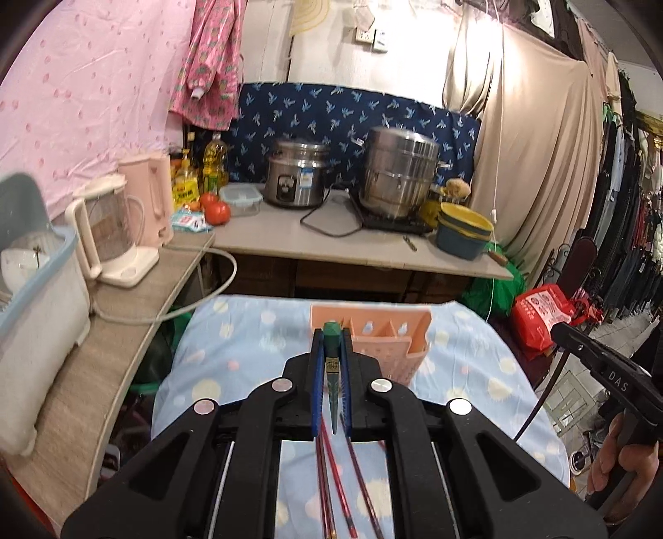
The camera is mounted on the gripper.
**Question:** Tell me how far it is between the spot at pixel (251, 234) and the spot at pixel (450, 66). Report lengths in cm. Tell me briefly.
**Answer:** roughly 129.3cm

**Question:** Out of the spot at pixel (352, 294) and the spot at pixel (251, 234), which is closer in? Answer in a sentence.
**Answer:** The spot at pixel (251, 234) sits closer.

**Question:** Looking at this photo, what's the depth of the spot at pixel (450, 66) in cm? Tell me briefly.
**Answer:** 90.8cm from the camera.

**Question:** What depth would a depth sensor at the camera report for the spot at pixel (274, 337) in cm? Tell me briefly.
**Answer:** Depth: 47.3cm.

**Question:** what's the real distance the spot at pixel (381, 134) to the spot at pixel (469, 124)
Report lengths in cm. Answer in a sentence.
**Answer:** It's about 62.3cm.

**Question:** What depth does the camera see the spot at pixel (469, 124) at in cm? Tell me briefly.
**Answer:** Around 99.7cm.

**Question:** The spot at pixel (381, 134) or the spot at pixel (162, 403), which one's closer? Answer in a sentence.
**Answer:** The spot at pixel (162, 403) is closer to the camera.

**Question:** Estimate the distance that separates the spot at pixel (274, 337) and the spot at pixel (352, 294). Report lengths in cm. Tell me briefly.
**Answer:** About 57.5cm, straight-line.

